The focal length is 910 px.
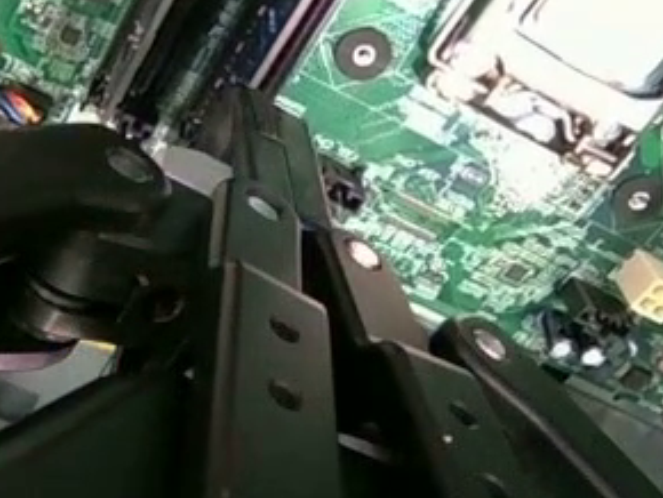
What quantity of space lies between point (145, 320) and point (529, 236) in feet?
0.450

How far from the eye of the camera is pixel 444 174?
0.214m

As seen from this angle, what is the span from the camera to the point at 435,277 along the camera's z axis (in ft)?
0.756

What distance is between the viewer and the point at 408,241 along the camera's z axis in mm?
224

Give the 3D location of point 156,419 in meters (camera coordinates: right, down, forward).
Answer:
(-0.016, 0.016, 0.082)

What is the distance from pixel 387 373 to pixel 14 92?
12.7 cm

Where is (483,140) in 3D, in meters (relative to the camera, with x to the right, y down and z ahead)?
(0.033, -0.025, 0.210)

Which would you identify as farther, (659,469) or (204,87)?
(659,469)

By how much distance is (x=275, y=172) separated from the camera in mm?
138

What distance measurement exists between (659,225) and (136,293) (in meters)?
0.155

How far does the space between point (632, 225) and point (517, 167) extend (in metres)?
0.033

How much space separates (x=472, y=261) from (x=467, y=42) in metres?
0.059

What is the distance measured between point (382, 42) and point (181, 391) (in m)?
0.124

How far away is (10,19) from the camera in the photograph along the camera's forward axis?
182 mm

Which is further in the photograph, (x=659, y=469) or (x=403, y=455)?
(x=659, y=469)

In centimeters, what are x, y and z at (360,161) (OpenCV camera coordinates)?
(0.6, -2.0, 21.0)

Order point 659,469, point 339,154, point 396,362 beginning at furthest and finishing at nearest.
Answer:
point 659,469
point 339,154
point 396,362

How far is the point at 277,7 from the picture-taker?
180 mm

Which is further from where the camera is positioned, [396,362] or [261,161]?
[261,161]

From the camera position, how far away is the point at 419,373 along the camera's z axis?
0.327ft

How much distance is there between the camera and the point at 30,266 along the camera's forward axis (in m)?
0.105

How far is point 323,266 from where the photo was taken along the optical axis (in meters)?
0.122

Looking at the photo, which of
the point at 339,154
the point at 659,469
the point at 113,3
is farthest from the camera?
the point at 659,469
